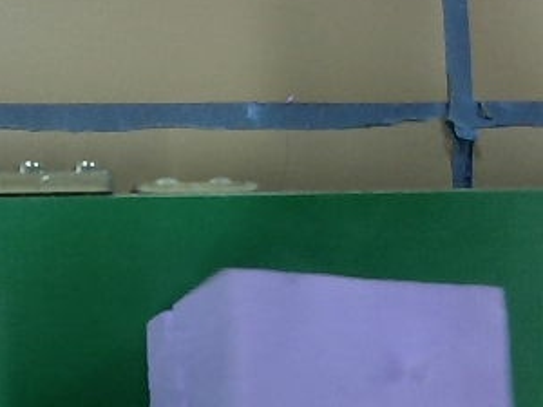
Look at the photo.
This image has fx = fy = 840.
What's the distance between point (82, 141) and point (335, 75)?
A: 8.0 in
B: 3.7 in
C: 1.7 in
B
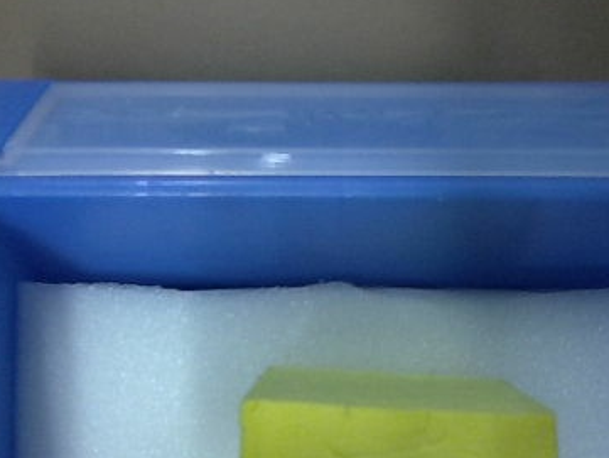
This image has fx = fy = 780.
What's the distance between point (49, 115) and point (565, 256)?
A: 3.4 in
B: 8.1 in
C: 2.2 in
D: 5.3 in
D
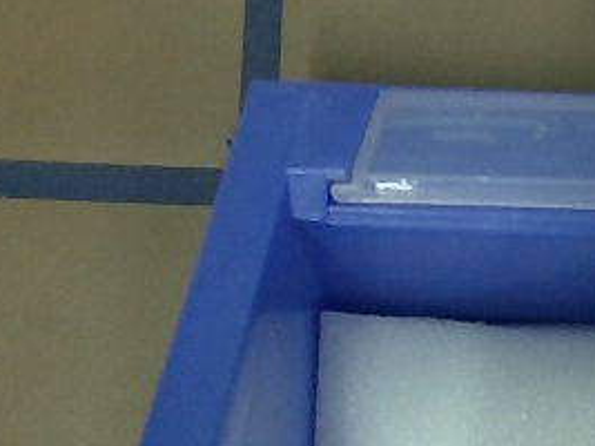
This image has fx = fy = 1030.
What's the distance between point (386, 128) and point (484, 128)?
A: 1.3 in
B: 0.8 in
B
